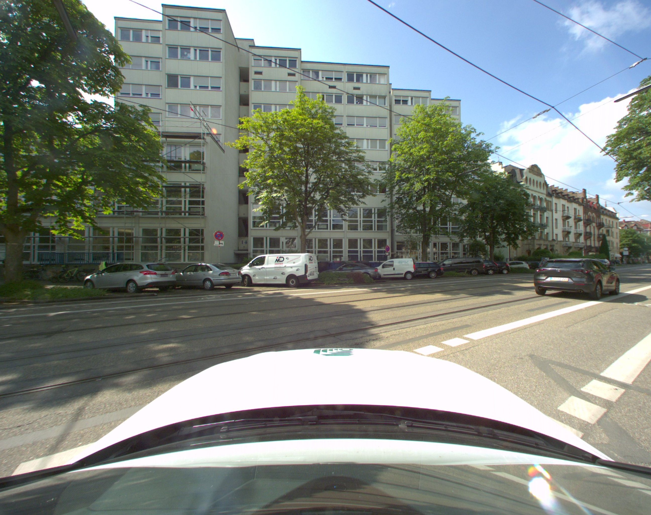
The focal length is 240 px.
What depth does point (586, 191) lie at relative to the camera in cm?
6559

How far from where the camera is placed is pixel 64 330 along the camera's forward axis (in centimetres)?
490

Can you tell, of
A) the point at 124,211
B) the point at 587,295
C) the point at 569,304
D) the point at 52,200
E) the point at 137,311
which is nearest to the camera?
the point at 137,311

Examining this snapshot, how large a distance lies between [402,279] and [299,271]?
366 inches

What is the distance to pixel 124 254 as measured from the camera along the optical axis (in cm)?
1865

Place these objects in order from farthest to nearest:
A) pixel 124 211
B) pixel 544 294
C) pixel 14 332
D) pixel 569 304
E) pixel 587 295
pixel 124 211 → pixel 544 294 → pixel 587 295 → pixel 569 304 → pixel 14 332

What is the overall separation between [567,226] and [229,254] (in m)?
71.7

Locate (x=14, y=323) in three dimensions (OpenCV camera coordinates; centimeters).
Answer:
(-708, 150, 547)

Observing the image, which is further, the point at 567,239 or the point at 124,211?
the point at 567,239

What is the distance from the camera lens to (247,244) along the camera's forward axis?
2793 centimetres

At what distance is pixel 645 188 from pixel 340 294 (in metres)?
30.8

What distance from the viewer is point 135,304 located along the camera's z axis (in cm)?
807

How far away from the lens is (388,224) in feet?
98.7

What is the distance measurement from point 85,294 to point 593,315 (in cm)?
1647

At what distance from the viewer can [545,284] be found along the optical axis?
30.2ft

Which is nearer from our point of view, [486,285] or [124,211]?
[486,285]

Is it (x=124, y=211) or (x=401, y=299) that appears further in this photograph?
(x=124, y=211)

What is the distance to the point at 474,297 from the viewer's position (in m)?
8.93

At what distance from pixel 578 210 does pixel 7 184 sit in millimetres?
92623

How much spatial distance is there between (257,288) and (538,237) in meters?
53.6

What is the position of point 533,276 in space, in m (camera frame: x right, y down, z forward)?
(7.97, 0.80, 9.54)

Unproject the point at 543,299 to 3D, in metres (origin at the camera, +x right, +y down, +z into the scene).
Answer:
(7.38, 1.48, 8.44)

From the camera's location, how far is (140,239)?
64.5ft
